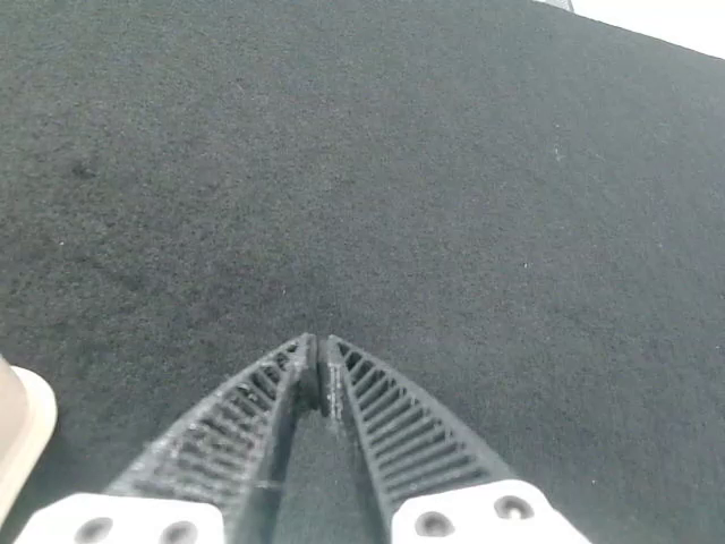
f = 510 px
Prompt: I'm wondering how far the spot at x=714, y=75 is from the spot at x=659, y=76. (Unit: millimetres)
Response: approximately 52 mm

Prompt: How far does the spot at x=569, y=457 sit from the spot at x=227, y=238? (Unit: millimetres)
Response: approximately 166 mm

Prompt: Of the two, the spot at x=569, y=457 and the spot at x=714, y=75, which one is farther back?
Response: the spot at x=714, y=75

Prompt: what's the real distance the spot at x=633, y=294 to the spot at x=489, y=198
(Unit: millimetres)
Response: approximately 85 mm

Prompt: closer one? the spot at x=659, y=76 / the spot at x=489, y=198
Response: the spot at x=489, y=198

